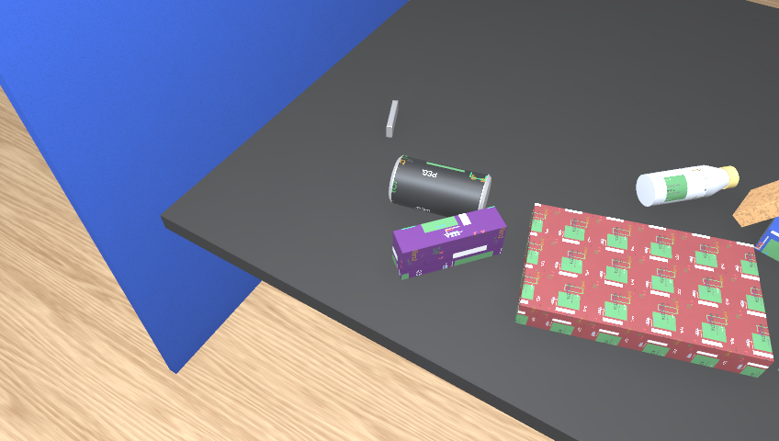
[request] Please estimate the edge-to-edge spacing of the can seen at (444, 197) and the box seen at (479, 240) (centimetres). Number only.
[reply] 0.4
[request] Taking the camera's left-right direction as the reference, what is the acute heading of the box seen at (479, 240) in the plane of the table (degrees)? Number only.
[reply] 18
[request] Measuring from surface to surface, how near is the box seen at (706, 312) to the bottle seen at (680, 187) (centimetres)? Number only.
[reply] 5.7
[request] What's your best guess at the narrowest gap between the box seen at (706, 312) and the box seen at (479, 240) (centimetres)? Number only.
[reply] 2.9
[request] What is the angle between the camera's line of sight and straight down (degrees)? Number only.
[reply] 41
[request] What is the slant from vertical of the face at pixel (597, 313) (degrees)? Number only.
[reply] 90
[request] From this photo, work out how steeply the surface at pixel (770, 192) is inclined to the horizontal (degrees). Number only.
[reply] 58
